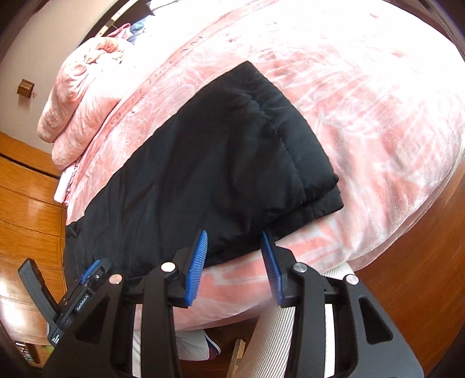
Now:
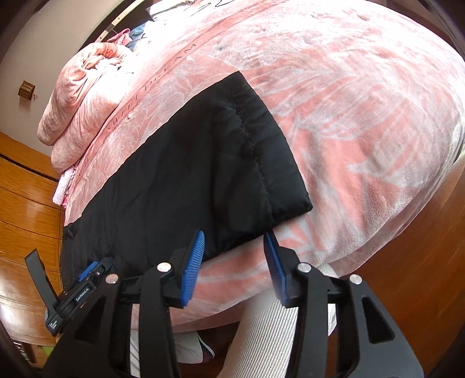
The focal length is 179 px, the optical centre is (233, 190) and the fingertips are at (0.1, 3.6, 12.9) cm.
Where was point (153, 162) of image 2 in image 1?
[163, 154]
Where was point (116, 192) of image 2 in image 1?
[123, 187]
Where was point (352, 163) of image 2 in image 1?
[377, 162]
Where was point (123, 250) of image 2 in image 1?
[130, 248]
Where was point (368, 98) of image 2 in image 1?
[389, 97]
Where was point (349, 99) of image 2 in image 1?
[371, 97]
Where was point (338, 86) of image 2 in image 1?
[358, 83]
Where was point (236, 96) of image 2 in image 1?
[249, 83]
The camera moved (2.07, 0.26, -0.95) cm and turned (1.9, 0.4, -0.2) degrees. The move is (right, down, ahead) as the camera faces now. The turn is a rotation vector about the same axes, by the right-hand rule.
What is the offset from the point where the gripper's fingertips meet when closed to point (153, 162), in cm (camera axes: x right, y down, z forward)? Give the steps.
Match in image 1: (163, 154)
Lens distortion: too large to triangulate
Depth by eye: about 21.4 cm
Right of the camera: about -10.3 cm
Down from the camera: about -3.6 cm
From the fingertips = (right, down, depth) - fingertips = (-10.3, -3.6, 21.4) - (0.1, 3.6, 12.9) = (-10.4, -7.2, 8.5) cm
Between the fingers? no
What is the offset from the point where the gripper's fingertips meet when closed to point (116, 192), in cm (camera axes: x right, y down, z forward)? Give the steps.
Match in image 1: (123, 187)
Lens distortion: too large to triangulate
Depth by eye: about 24.6 cm
Right of the camera: about -19.1 cm
Down from the camera: about 0.3 cm
From the fingertips = (right, down, depth) - fingertips = (-19.1, 0.3, 24.6) - (0.1, 3.6, 12.9) = (-19.2, -3.3, 11.7) cm
Between the fingers? no
